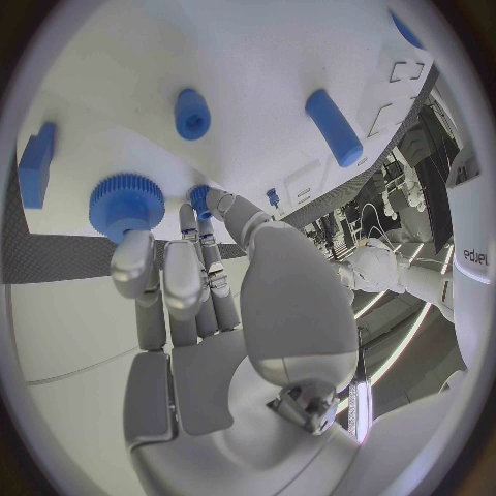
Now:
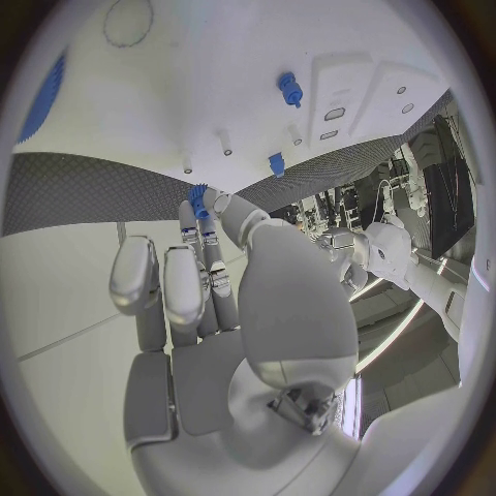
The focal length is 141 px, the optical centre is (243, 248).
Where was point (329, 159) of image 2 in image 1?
[313, 200]
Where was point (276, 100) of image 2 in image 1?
[263, 196]
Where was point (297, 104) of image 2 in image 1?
[274, 203]
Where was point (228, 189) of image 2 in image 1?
hidden
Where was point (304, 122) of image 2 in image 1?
[284, 197]
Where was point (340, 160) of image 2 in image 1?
[322, 199]
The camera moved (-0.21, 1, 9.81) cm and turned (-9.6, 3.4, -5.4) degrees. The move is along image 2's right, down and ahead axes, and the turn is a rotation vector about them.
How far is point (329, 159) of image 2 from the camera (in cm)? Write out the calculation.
Match in image 1: (313, 200)
Lens distortion: too large to triangulate
Depth by eye: about 24.4 cm
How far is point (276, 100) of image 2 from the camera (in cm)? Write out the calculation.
Match in image 1: (263, 196)
Lens distortion: too large to triangulate
Depth by eye: about 9.4 cm
